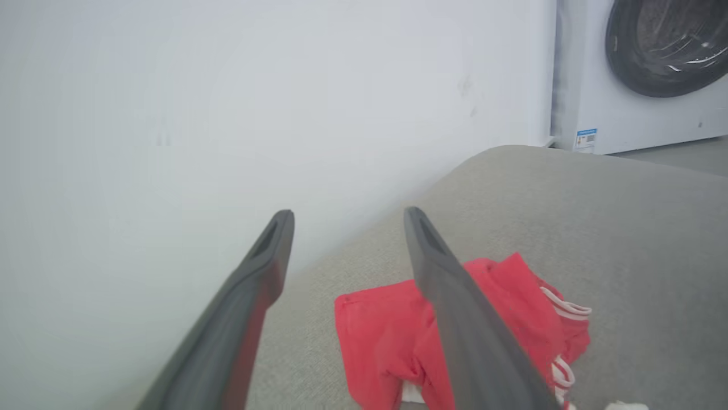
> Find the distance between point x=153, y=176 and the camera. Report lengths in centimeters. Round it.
approximately 43 centimeters
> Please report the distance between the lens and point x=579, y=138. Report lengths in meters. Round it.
approximately 1.12 meters
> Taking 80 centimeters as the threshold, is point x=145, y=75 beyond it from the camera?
nope
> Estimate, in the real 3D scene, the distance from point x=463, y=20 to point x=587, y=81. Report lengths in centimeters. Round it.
approximately 68 centimeters
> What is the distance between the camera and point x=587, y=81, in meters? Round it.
approximately 1.02 meters
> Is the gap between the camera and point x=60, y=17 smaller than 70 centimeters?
yep
